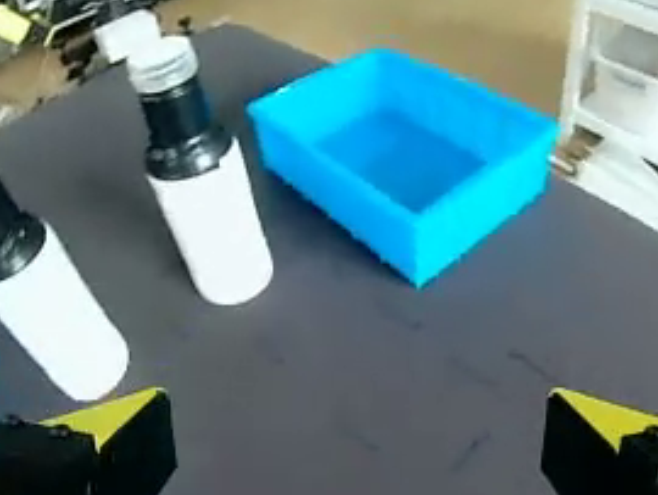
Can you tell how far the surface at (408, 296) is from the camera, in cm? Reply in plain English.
From the lens, the surface at (408, 296) is about 37.4 cm away.
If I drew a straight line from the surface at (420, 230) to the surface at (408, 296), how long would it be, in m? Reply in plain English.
The surface at (408, 296) lies at a distance from the surface at (420, 230) of about 0.062 m.
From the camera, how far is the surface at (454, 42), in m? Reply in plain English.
From the viewpoint of this photo, the surface at (454, 42) is 2.384 m away.
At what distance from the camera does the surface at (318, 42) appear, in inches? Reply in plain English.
The z-distance from the camera to the surface at (318, 42) is 100.3 in.
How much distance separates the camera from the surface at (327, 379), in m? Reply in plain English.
The camera is separated from the surface at (327, 379) by 0.336 m.
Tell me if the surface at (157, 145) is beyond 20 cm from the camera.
Yes
